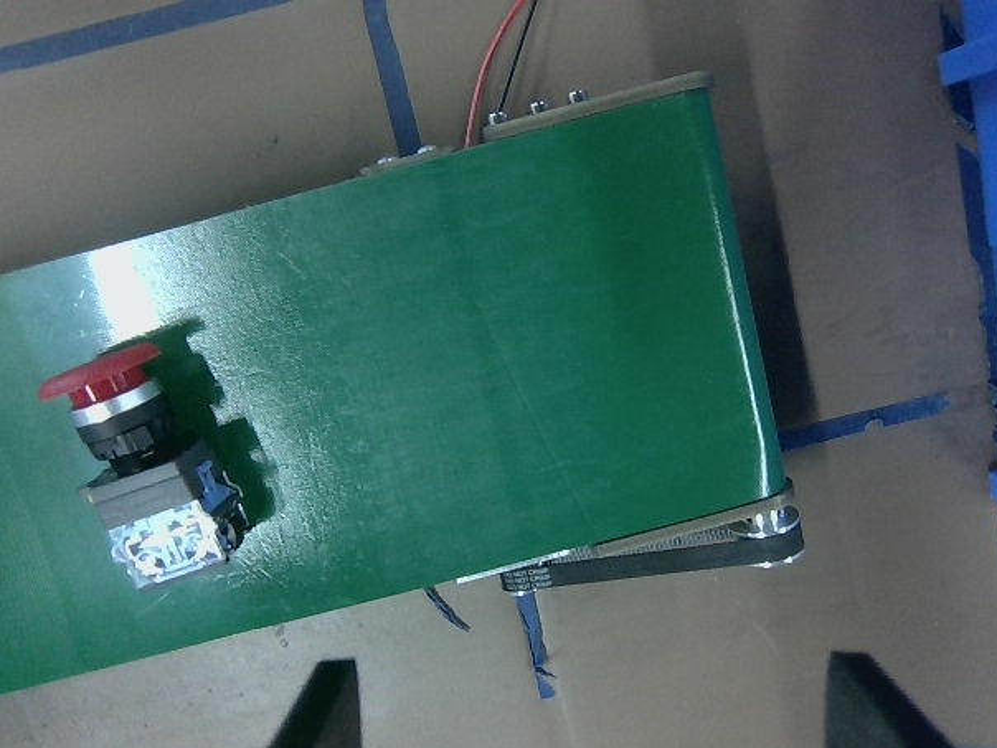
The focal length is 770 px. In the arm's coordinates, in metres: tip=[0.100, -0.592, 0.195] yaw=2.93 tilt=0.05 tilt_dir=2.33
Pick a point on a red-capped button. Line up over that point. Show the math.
Red-capped button: pixel (111, 375)
Where the gripper would land: (551, 504)
Offset right in the picture ~ -0.145 m
Offset up in the picture ~ 0.055 m
Picture right, in the arm's axes = (cos(yaw), sin(yaw)) = (cos(2.93), sin(2.93)) = (-0.978, 0.210)
Picture up, in the arm's axes = (-sin(yaw), cos(yaw)) = (-0.210, -0.978)
Move = offset right * picture right + offset up * picture up = -0.145 * (-0.978, 0.210) + 0.055 * (-0.210, -0.978) = (0.130, -0.084) m
New position = tip + move = (0.100, -0.592) + (0.130, -0.084) = (0.230, -0.676) m
Length of the move = sqrt(0.130**2 + (-0.084)**2) = 0.155 m
Already lined up (within 0.02 m)? 0.155 >= 0.02, so no
